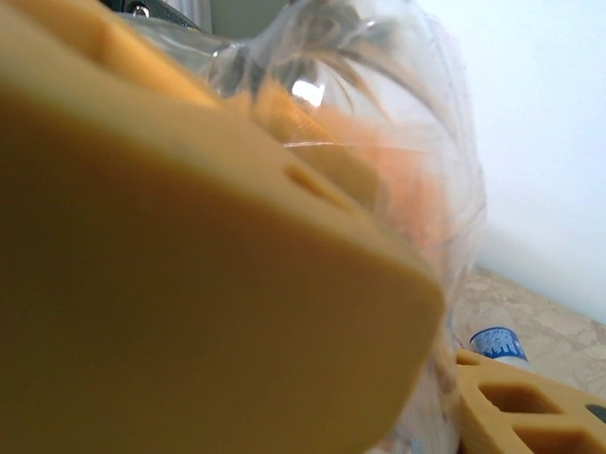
Is it point 472,392 or point 488,116 that's closer to the camera? Tell me briefly. It's point 472,392.
How far is point 598,225 away from point 510,130? Tell me briefly. approx 17.9cm
Depth estimate for point 507,187, please. Tell me briefly. That's 57.4cm.
Along the viewing direction, how far away is point 510,130? Tell me briefly. Looks like 53.7cm.
What's the distance from my viewpoint to point 555,284? Tell me briefly. Roughly 58.8cm from the viewpoint.
